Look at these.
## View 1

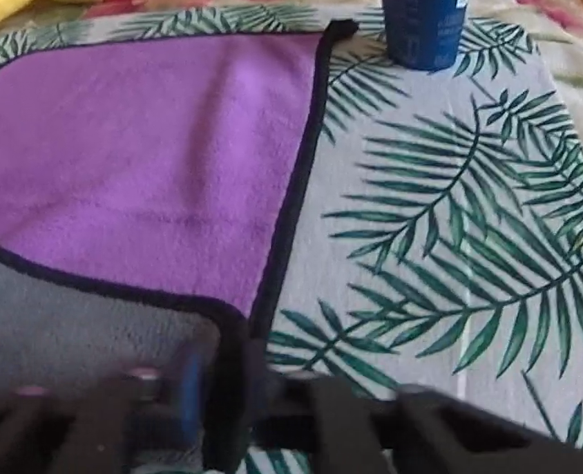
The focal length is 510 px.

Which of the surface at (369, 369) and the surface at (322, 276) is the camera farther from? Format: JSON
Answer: {"value": "surface at (322, 276)"}
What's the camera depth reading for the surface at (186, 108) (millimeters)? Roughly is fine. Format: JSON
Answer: {"value_mm": 287}
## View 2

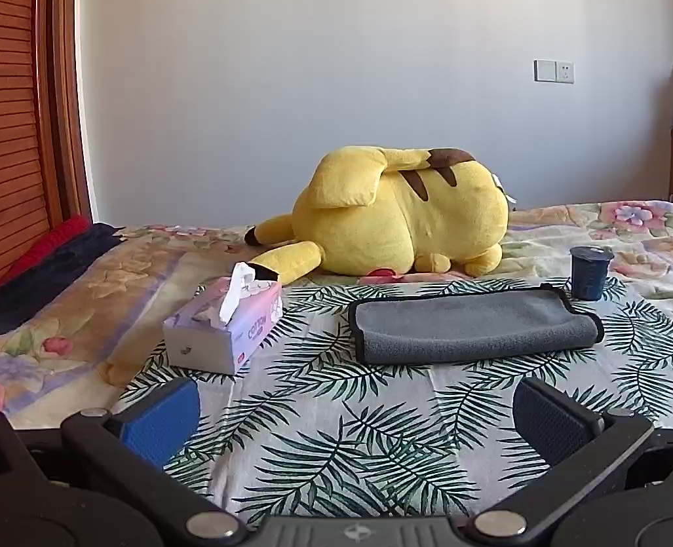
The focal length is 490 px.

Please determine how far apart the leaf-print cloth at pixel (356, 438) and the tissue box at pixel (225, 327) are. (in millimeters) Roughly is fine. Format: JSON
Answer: {"value_mm": 182}
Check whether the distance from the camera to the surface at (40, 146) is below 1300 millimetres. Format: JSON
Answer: {"value": true}
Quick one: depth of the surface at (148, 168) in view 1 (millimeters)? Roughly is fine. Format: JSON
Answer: {"value_mm": 250}
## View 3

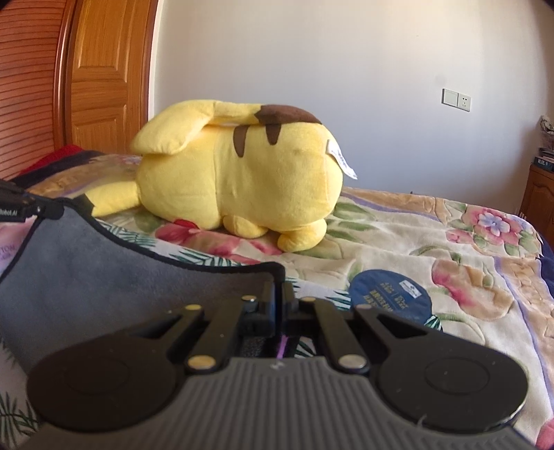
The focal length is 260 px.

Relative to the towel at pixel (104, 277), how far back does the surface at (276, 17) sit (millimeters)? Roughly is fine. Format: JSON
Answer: {"value_mm": 887}
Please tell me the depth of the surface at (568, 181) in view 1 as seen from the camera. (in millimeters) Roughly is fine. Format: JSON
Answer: {"value_mm": 234}
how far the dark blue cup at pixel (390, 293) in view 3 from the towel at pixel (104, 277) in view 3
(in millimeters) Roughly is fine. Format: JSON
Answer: {"value_mm": 236}
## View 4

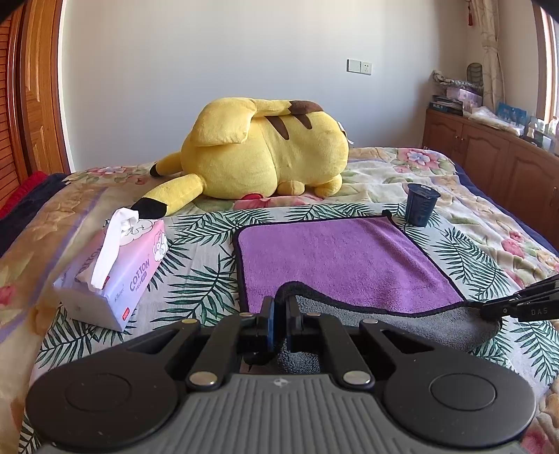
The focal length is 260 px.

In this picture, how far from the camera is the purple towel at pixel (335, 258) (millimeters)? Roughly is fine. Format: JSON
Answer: {"value_mm": 344}
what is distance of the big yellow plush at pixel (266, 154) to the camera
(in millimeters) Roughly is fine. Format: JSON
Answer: {"value_mm": 520}
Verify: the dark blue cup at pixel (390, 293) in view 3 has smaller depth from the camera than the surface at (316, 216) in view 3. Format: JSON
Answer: {"value": true}
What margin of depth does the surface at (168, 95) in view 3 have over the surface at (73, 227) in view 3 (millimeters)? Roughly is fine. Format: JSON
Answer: {"value_mm": 1268}
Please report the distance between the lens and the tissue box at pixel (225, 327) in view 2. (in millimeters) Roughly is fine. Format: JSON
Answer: {"value_mm": 491}
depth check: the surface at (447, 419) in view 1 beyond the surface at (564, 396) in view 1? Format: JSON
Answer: {"value": false}
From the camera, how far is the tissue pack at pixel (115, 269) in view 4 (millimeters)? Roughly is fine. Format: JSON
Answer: {"value_mm": 227}
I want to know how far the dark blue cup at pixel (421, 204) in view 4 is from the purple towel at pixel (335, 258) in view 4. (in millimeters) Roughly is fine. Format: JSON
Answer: {"value_mm": 214}
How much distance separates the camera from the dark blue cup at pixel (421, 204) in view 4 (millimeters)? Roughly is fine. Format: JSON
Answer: {"value_mm": 418}
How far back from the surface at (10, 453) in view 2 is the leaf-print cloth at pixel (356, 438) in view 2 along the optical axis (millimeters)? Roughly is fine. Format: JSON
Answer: {"value_mm": 325}
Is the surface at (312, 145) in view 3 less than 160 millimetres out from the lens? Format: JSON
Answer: {"value": false}
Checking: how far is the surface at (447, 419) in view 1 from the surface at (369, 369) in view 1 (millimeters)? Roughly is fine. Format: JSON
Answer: {"value_mm": 98}
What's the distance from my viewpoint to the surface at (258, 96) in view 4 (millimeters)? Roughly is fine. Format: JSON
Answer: {"value_mm": 1332}
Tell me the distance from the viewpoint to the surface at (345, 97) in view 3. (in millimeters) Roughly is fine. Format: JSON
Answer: {"value_mm": 1164}
